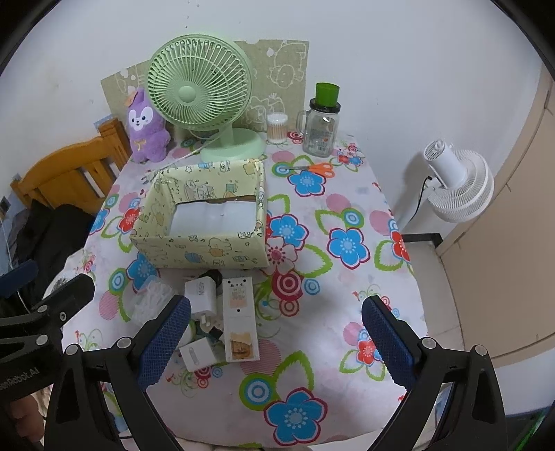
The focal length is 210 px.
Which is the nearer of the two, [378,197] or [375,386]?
[375,386]

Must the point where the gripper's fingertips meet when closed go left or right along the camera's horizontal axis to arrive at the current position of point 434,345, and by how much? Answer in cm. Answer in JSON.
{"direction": "right", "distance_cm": 6.2}

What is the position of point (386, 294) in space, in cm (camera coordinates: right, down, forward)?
(18.2, 9.4, 31.0)

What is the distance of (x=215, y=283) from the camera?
319 mm

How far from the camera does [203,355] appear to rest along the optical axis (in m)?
0.241

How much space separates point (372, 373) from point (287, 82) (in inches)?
25.64

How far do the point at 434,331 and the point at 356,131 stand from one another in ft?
3.754

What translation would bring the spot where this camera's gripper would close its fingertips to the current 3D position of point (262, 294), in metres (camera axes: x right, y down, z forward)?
(-0.021, 0.050, 0.185)

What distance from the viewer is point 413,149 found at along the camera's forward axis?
0.619 meters

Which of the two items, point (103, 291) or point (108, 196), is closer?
point (103, 291)

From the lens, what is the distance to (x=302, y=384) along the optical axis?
9.46 inches

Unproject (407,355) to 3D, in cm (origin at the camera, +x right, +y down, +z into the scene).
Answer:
(4.9, 4.4, 6.0)

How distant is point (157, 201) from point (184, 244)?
0.124 m

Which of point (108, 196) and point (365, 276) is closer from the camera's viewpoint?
point (365, 276)

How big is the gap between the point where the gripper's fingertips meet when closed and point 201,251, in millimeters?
181

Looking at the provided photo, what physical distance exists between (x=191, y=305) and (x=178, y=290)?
0.060 metres

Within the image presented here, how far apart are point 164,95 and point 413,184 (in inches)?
36.53

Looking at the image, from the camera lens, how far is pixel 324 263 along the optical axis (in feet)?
1.128

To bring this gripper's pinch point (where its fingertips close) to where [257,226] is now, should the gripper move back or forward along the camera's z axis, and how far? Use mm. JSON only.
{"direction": "forward", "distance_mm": 134}

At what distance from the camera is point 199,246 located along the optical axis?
0.871 ft

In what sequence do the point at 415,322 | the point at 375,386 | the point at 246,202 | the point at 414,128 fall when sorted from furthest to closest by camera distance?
the point at 414,128 → the point at 246,202 → the point at 415,322 → the point at 375,386

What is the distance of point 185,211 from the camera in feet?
1.292

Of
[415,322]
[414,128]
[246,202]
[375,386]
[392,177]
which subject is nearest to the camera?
[375,386]

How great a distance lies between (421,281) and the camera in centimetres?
106.3

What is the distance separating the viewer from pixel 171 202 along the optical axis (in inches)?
14.70

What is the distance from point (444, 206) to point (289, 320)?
61.4cm

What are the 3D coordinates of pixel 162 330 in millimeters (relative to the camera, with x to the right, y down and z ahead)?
(-49, 40, 77)
